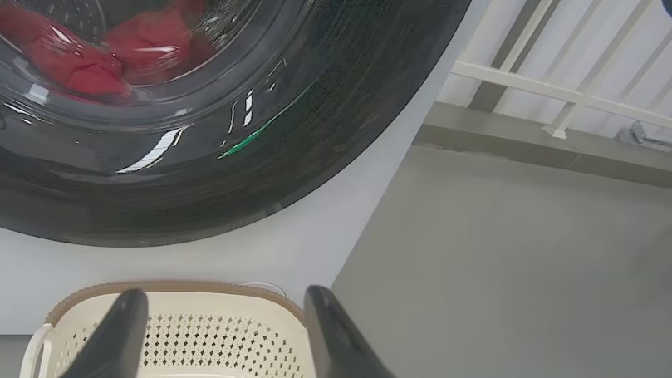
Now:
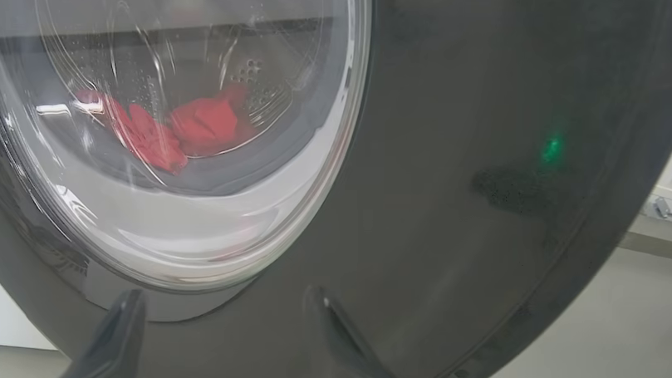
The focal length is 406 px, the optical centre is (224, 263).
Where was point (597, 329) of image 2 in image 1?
[580, 260]
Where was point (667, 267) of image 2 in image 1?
[640, 193]
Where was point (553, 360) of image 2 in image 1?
[540, 296]
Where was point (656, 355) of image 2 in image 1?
[637, 284]
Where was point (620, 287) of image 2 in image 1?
[598, 216]
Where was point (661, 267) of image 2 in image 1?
[635, 194]
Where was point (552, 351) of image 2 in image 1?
[538, 287]
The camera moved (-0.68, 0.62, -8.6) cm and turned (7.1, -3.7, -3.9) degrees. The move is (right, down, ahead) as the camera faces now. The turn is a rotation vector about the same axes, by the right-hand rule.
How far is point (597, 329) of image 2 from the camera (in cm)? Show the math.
Same point in image 1: (580, 260)
Lens distortion: too large to triangulate
Depth ~ 104.1 cm
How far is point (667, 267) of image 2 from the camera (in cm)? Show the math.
Same point in image 1: (640, 193)
Lens distortion: too large to triangulate
Depth ~ 152.1 cm
